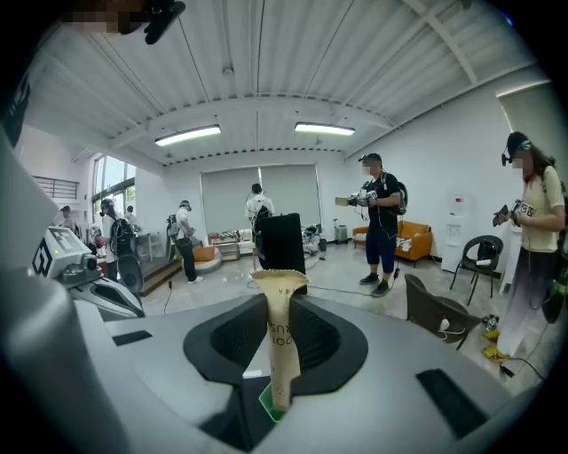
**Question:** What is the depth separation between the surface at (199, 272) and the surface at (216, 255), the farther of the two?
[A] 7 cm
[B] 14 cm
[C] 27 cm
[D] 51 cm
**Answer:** D

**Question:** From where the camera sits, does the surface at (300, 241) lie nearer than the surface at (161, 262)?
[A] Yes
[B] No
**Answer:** A

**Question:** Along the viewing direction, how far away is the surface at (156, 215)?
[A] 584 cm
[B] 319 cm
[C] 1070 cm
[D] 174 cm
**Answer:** B

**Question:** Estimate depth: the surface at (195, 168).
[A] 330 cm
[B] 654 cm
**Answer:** A

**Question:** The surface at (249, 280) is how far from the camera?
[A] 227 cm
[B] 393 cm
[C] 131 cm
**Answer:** A

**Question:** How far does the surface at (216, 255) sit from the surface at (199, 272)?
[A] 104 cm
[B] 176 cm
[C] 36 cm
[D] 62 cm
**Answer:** D

